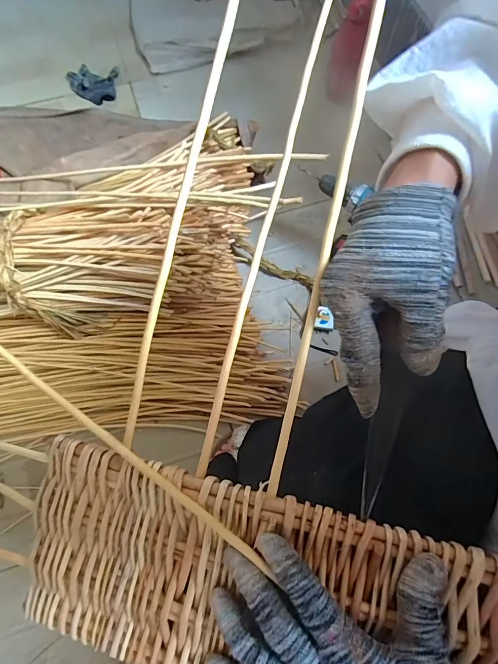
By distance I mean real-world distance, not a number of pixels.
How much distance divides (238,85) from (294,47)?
13.17 inches

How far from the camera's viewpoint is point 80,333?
76.5 cm

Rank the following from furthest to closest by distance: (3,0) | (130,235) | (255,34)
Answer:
1. (3,0)
2. (255,34)
3. (130,235)

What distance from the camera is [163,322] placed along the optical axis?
2.522ft

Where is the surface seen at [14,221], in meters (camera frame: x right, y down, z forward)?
(-0.441, -0.208, 0.686)

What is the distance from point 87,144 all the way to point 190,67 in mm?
420

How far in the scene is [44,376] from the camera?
0.750 m

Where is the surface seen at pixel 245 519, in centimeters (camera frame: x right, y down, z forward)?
(-0.2, 12.2, 23.1)

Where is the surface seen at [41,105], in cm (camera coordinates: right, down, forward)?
(-64.5, -70.1, 114.0)

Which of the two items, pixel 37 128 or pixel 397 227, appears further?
pixel 37 128

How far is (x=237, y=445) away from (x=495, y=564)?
0.516 meters

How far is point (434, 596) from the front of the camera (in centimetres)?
20.1

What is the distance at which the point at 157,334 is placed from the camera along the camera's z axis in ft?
2.514

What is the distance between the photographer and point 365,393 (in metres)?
0.219

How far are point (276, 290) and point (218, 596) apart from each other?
28.16 inches

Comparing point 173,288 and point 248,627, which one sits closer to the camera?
point 248,627

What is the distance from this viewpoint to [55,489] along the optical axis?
0.886ft

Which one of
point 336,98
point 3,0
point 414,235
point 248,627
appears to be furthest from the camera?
point 3,0

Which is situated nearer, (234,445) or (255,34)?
(234,445)

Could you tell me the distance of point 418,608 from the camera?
19.8 cm

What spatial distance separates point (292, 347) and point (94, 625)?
0.616 meters

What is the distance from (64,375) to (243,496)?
644 millimetres

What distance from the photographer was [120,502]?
254 mm
